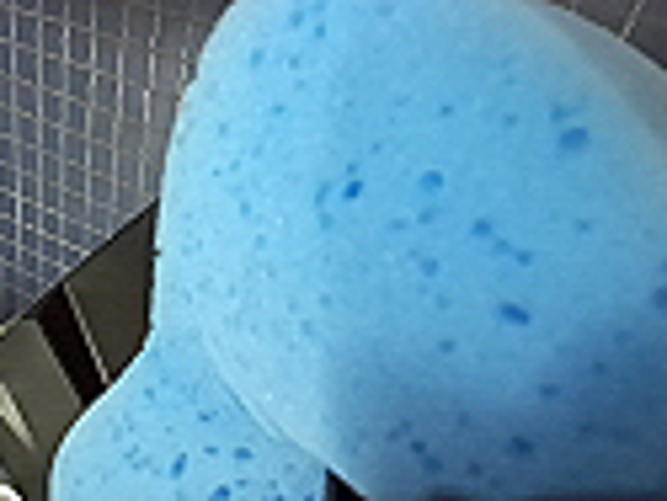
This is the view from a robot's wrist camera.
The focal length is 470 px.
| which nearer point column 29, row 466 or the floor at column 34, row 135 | point column 29, row 466 |
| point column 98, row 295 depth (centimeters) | 50.2 |
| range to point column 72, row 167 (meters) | 0.744 |
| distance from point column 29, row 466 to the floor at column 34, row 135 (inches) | 20.3 |
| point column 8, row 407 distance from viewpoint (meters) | 0.545 |
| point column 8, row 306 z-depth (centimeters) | 93.2 |
